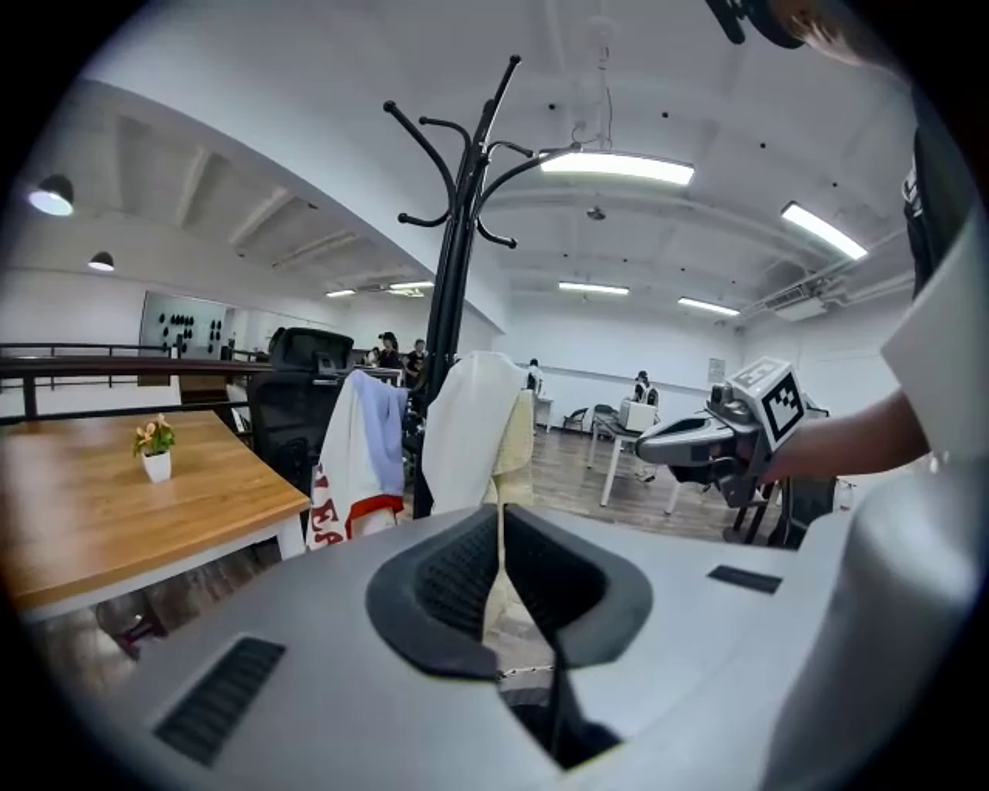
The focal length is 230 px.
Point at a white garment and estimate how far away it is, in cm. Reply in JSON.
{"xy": [472, 408], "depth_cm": 29.4}
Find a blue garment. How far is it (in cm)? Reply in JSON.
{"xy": [382, 402], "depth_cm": 30.6}
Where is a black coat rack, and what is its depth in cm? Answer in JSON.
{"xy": [469, 193], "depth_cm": 29.3}
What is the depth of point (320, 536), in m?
0.258
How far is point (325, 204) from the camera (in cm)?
112.1
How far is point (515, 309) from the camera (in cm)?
528.5
